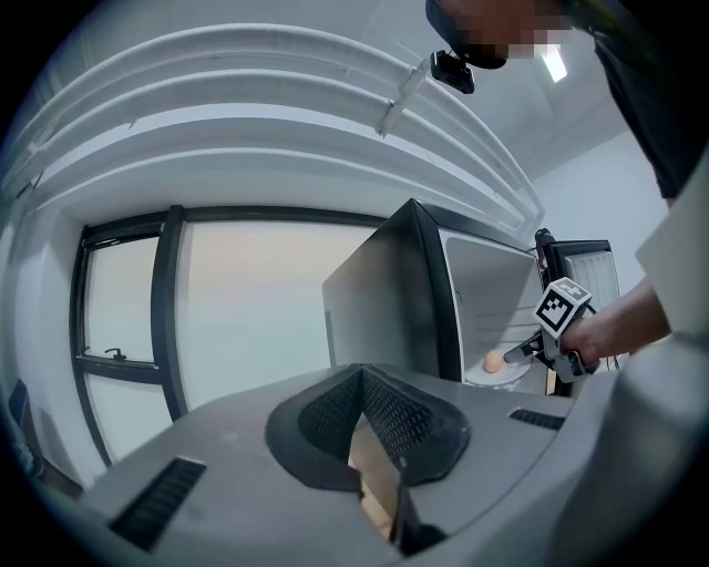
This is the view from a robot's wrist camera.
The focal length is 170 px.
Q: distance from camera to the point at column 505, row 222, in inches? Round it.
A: 64 in
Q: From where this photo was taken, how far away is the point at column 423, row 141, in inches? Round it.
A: 28 in
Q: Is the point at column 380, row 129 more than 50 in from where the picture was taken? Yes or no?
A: No
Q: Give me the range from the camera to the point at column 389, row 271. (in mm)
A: 148 mm
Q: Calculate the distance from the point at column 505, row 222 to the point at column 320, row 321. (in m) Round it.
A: 2.40 m
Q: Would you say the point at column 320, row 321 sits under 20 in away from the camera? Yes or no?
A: No
